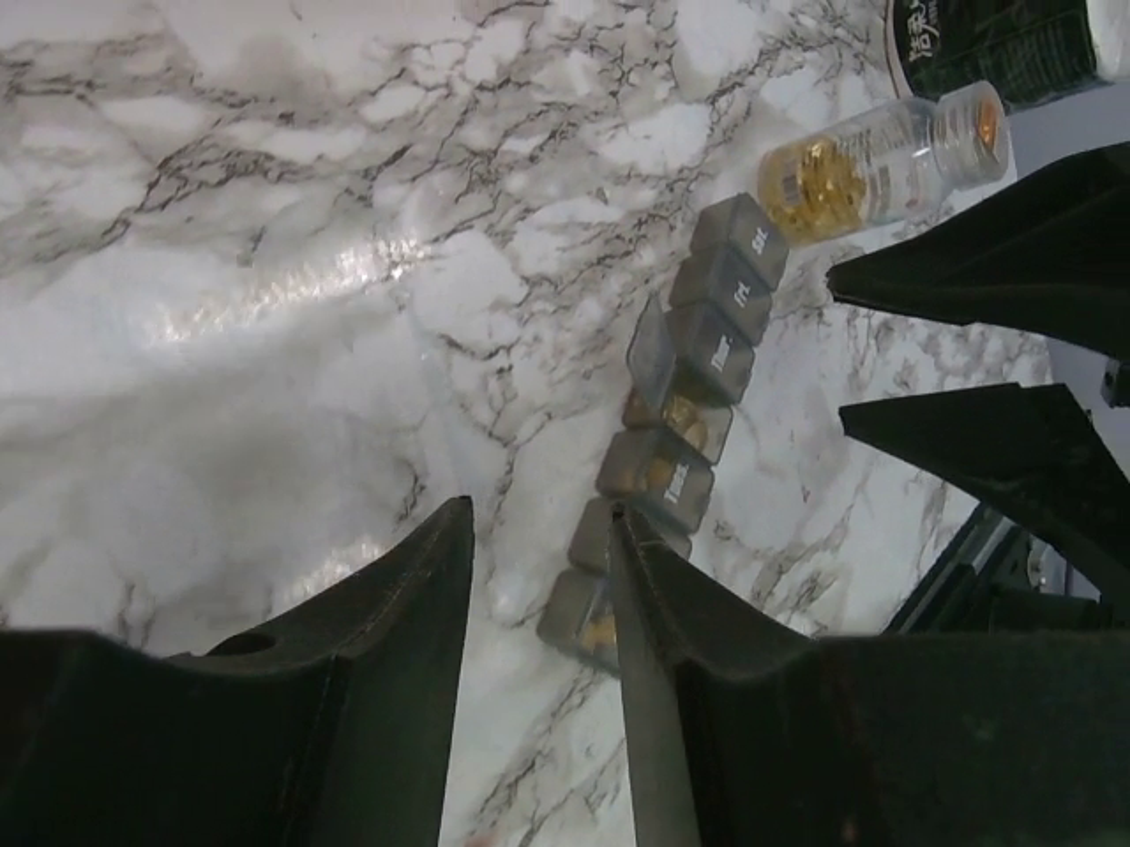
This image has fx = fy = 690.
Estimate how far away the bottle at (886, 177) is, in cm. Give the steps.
Actual span ≈ 4.8 cm
Edge pixels: (868, 111), (898, 220)
Span in the image = √((898 - 868)² + (220 - 111)²) = 113 px
Distance = focal length × actual span / span in the image = 690 × 4.8 / 113 = 29.3 cm
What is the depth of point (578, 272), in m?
0.257
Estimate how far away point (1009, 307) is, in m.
0.184
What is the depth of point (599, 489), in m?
0.256
